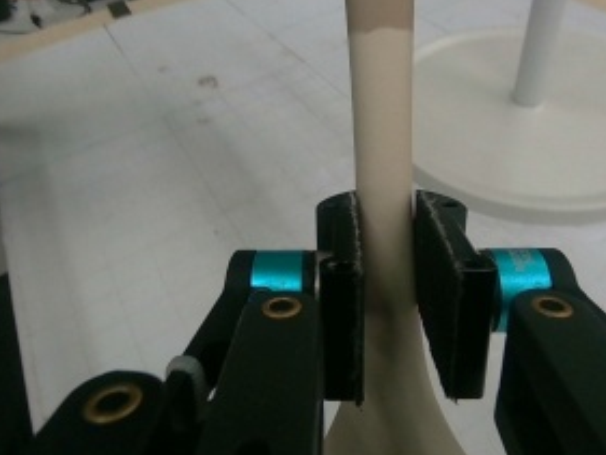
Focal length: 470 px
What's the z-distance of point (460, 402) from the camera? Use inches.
7.8
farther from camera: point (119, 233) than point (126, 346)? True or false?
True
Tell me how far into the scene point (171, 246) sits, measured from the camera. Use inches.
11.0
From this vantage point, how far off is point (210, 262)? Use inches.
10.5
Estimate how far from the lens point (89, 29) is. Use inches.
20.1
